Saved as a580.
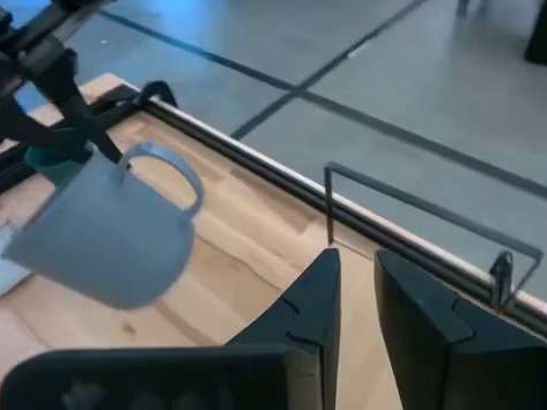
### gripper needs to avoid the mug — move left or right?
Right.

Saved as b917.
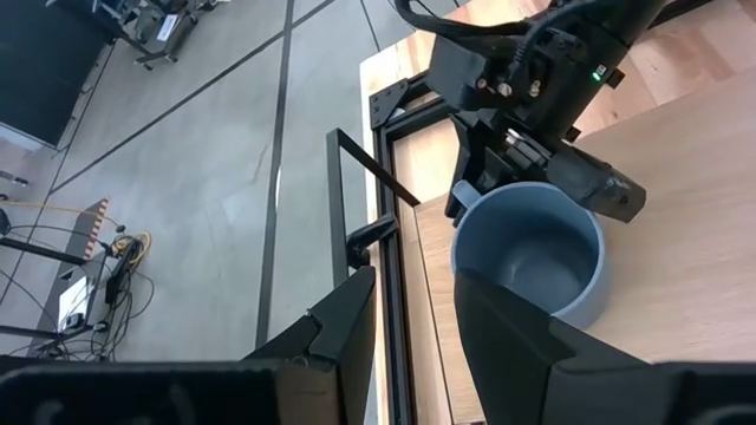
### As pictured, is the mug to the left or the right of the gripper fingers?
Right.

